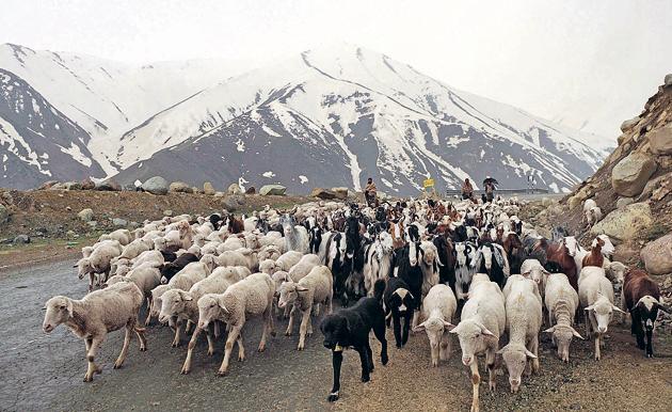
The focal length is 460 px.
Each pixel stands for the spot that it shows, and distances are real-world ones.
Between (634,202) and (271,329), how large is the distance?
14699 millimetres

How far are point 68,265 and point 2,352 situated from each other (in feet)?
35.5

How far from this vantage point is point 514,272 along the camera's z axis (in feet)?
43.2

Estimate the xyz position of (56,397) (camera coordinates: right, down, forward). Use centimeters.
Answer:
(-480, 328, 792)

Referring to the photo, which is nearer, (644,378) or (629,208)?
(644,378)

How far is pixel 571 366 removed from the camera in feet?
27.2

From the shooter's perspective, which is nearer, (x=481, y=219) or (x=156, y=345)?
(x=156, y=345)

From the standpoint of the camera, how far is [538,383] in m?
7.72

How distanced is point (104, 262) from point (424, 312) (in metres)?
10.4

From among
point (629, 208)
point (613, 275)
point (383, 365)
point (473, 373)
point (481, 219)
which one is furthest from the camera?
point (481, 219)

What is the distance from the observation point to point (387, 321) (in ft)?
36.3

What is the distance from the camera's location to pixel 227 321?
9.00m

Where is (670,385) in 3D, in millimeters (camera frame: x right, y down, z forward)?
(5318, 2858, 7352)

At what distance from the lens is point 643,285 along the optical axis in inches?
350

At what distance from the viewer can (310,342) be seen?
395 inches

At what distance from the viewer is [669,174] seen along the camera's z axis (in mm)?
16234

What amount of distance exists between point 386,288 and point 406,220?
8923mm

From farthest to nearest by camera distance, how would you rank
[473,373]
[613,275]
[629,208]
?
[629,208]
[613,275]
[473,373]

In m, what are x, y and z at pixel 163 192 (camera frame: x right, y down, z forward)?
(-13.93, -1.08, 37.38)

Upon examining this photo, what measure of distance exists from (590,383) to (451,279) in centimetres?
466

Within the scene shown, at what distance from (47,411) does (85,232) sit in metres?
22.8

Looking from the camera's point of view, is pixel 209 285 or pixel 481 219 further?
pixel 481 219

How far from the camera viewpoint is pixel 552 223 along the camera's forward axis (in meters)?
23.6
